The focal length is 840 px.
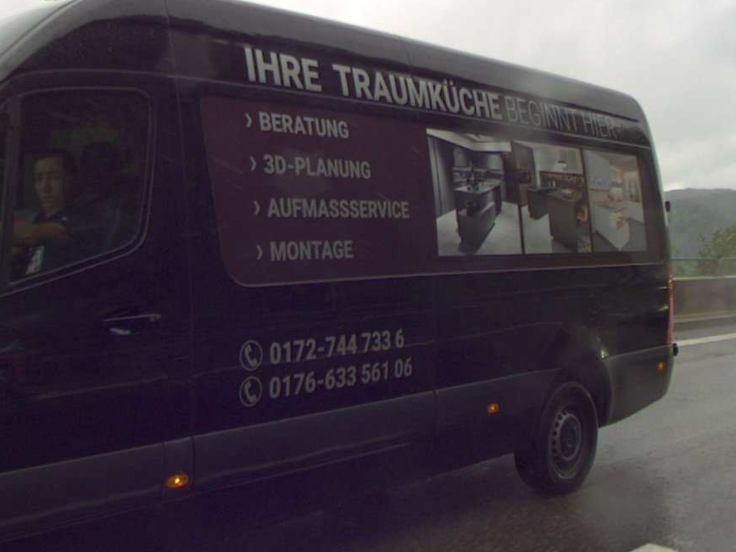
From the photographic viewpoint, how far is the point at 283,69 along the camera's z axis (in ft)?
11.9

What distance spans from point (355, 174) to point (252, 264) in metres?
0.84

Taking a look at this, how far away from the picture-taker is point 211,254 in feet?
10.9

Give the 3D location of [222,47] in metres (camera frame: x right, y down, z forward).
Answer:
(-0.60, -0.92, 3.44)

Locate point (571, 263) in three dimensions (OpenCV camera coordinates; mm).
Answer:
(1205, -75, 5254)

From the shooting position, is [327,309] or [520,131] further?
[520,131]

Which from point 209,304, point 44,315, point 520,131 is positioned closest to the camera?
point 44,315

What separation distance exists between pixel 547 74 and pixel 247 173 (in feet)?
8.10

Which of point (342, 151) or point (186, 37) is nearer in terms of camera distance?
point (186, 37)

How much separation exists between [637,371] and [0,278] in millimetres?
4472

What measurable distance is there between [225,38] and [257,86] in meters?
0.27

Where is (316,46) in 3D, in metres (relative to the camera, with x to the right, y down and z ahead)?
(-0.24, -1.01, 3.81)

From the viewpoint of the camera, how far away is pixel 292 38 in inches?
145

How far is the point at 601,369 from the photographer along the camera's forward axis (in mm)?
5934

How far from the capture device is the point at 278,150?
11.9 feet

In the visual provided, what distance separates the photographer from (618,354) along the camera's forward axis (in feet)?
19.1

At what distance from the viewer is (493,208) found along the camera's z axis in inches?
192

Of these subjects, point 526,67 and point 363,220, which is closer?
point 363,220

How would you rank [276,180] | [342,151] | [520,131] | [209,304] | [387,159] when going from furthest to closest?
[520,131], [387,159], [342,151], [276,180], [209,304]

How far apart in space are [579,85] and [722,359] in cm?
728

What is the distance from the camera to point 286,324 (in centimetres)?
348

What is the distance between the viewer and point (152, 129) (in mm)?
4149

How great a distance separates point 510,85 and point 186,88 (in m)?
2.27
